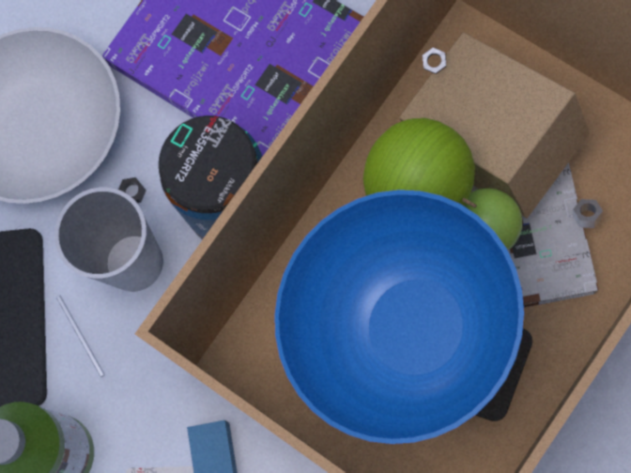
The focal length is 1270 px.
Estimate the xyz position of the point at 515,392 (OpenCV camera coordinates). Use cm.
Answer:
(15.2, 11.9, 96.3)

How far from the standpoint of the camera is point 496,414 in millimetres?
951

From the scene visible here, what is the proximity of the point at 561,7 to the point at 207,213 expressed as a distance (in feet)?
0.98

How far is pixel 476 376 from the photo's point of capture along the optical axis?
0.82 meters

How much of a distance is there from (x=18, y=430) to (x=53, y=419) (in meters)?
0.04

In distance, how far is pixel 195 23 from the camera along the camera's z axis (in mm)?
1040

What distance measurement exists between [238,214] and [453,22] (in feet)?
0.96

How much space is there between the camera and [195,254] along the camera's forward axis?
0.84m

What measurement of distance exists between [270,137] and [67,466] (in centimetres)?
30.0

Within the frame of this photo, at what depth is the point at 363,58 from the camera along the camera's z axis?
0.90 metres

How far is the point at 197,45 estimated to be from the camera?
103.6 centimetres

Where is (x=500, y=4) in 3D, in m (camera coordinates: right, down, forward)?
(0.145, -0.183, 0.997)

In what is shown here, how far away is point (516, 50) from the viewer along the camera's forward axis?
3.366 ft

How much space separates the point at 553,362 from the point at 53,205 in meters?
0.42

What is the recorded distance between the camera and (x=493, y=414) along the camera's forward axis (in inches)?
37.45

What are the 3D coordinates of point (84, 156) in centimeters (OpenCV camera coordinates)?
(-18.9, -6.6, 103.6)

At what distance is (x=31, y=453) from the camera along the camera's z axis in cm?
87.9

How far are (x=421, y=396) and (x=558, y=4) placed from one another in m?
0.31
